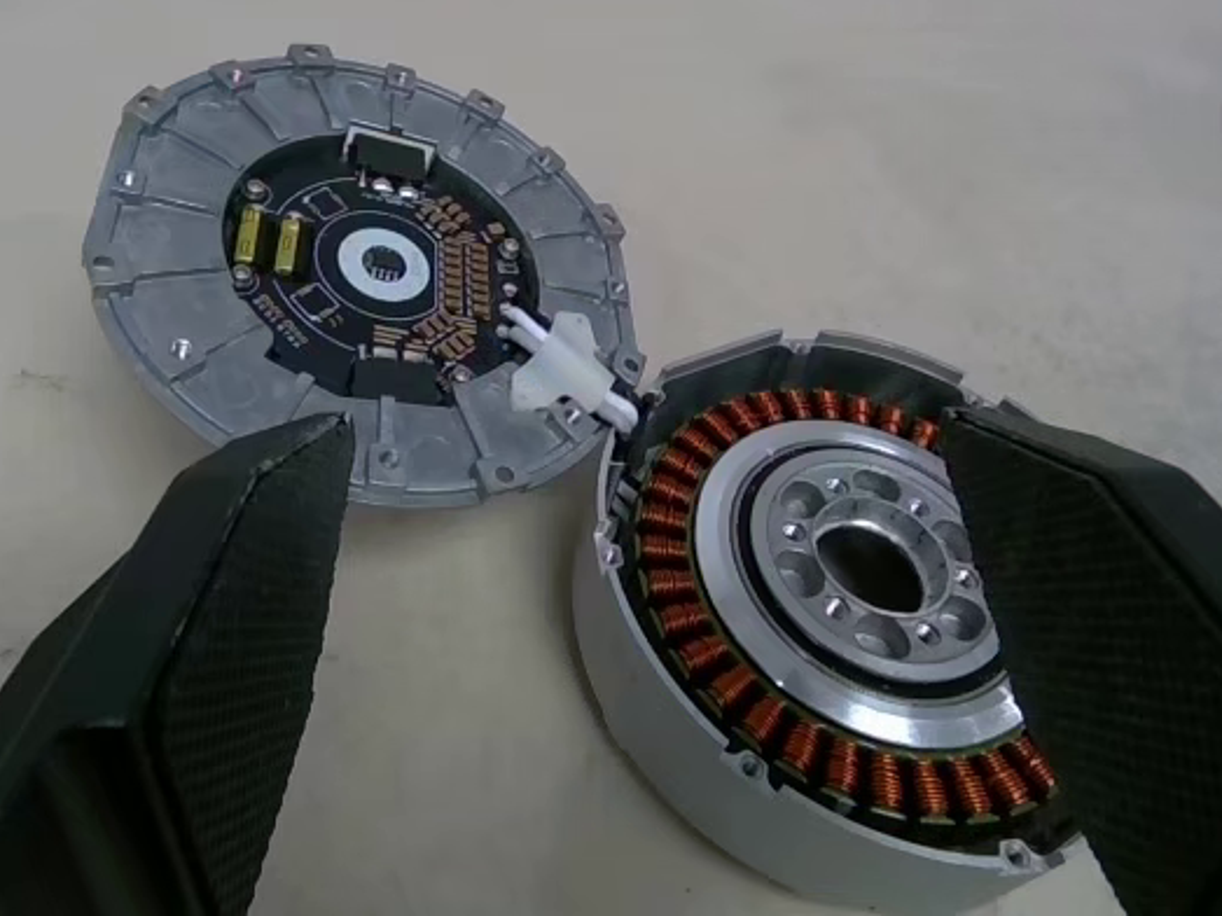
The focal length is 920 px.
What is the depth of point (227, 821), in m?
0.07
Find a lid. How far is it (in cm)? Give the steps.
Position in the image: (328, 237)
Edge pixels: (102, 193), (642, 368)
Apparent span = √((642 − 102)² + (368 − 193)²) = 568 px
True span ≈ 8.3 cm
Distance from the camera = focal length × true span / apparent span = 920 × 8.3 / 568 = 13.4 cm
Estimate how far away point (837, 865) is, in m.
0.11
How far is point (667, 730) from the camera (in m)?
0.12
